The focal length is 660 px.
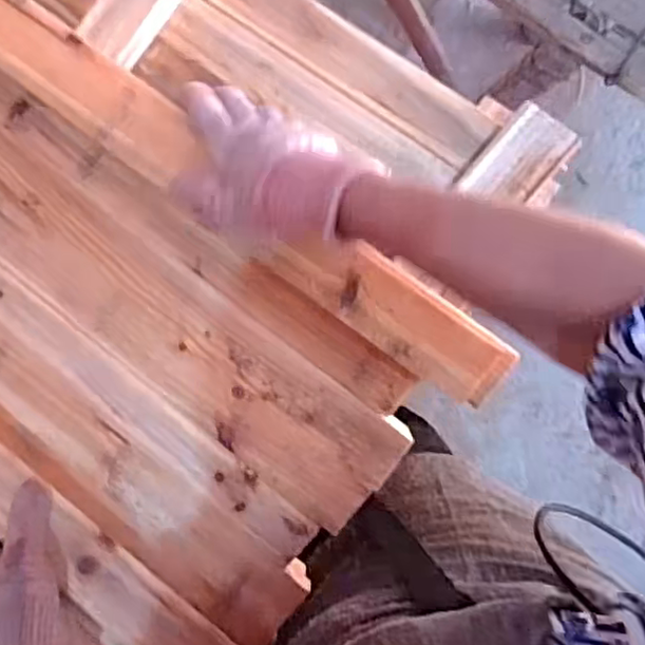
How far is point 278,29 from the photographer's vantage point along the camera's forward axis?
58.3cm

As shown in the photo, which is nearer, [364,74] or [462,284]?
[462,284]

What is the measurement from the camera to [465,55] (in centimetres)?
120.0

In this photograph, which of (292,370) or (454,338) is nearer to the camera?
(454,338)

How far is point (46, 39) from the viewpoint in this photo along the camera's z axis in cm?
48.8

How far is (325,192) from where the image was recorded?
0.419 meters

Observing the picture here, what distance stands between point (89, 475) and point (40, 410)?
0.072m

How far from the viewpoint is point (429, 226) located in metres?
0.402

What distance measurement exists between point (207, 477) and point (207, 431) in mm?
41

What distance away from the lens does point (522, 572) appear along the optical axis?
56.0 centimetres

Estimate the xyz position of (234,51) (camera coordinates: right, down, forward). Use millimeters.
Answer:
(-83, -254, 588)

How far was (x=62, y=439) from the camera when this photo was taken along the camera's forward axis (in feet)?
1.879

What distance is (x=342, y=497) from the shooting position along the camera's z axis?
567mm

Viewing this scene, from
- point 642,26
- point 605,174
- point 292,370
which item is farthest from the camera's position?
point 605,174

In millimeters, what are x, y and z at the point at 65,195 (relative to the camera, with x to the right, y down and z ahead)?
(-226, -111, 542)

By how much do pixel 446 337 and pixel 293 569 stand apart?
24.8 centimetres

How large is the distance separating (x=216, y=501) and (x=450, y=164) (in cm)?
35.3

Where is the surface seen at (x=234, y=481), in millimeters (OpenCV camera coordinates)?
(-79, 132, 570)

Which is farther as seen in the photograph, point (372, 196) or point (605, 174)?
point (605, 174)

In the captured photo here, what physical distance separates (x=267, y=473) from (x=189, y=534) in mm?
90

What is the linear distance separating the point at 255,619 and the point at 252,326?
24.4 centimetres

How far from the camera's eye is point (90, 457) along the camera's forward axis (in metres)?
0.574

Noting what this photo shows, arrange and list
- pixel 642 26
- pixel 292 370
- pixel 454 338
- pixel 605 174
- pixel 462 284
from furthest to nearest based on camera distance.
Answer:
pixel 605 174 > pixel 642 26 > pixel 292 370 > pixel 454 338 > pixel 462 284
